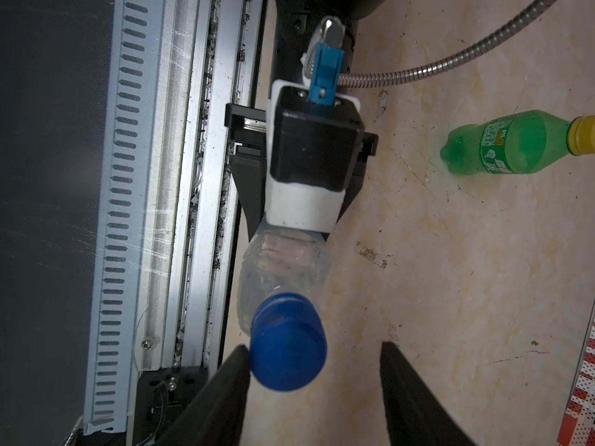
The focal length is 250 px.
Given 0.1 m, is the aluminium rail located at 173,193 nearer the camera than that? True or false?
false
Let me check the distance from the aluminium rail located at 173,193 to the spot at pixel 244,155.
roughly 0.14 m
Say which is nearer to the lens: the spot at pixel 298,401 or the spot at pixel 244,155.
the spot at pixel 244,155
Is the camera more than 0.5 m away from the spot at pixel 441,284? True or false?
false
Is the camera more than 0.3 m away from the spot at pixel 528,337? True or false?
true
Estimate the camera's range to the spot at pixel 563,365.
roughly 0.48 m
